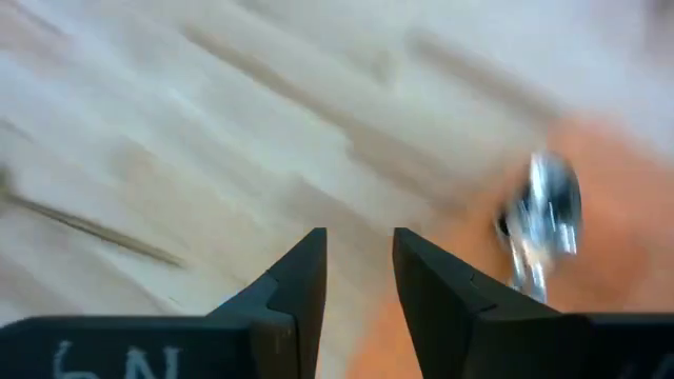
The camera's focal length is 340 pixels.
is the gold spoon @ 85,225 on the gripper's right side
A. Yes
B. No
B
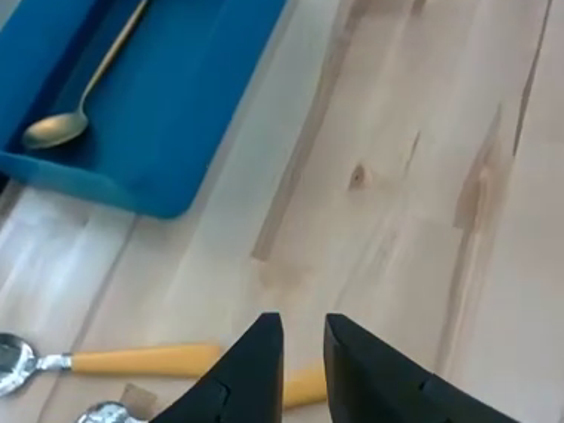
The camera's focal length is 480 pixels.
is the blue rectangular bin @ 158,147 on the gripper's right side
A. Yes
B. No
B
